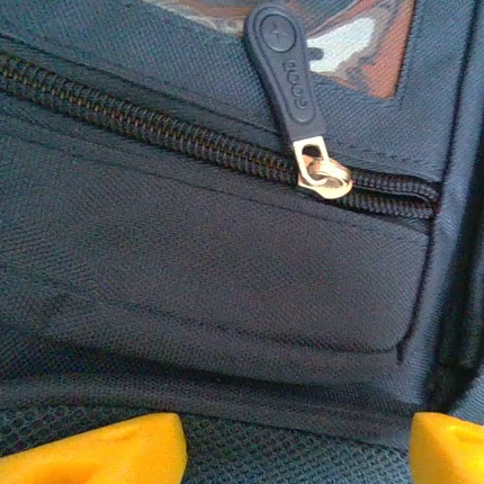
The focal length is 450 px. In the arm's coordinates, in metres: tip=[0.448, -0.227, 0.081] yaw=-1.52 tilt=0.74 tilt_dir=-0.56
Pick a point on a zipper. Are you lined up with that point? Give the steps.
Zipper: pixel (382, 194)
Where the gripper would land if lowered vertically: (294, 432)
Offset right in the picture ~ 0.022 m
Offset up in the picture ~ 0.054 m
Picture right, in the arm's axes = (cos(yaw), sin(yaw)) = (cos(-1.52), sin(-1.52)) = (0.051, -0.999)
Picture up, in the arm's axes = (-sin(yaw), cos(yaw)) = (0.999, 0.051)
Move = offset right * picture right + offset up * picture up = 0.022 * (0.051, -0.999) + 0.054 * (0.999, 0.051) = (0.055, -0.019) m
New position = tip + move = (0.448, -0.227) + (0.055, -0.019) = (0.503, -0.246) m
Distance to move = sqrt(0.055**2 + (-0.019)**2) = 0.058 m
Lined up (within 0.02 m)? 0.058 >= 0.02, so no
